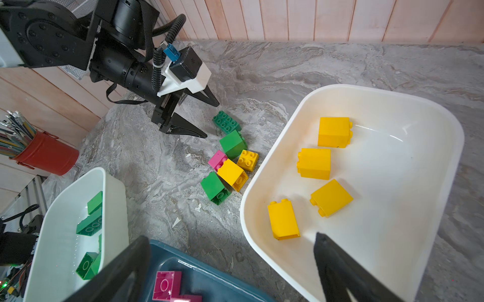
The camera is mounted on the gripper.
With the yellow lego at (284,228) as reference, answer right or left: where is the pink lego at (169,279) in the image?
Left.

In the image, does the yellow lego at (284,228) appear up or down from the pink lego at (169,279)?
Up.

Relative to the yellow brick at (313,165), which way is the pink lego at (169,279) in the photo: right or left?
Left.

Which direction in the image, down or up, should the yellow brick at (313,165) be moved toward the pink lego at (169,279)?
Down.

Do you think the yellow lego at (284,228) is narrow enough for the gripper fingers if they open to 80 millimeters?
Yes.

